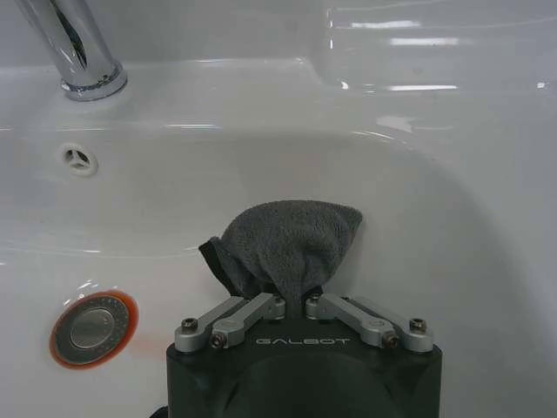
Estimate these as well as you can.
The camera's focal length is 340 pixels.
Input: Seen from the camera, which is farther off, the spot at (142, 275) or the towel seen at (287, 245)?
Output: spot at (142, 275)
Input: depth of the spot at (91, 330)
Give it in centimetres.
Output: 27.6
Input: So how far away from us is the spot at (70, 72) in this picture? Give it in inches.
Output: 10.2
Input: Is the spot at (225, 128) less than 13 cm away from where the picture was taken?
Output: no
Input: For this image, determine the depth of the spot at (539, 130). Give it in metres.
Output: 0.207
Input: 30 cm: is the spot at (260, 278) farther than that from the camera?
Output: no
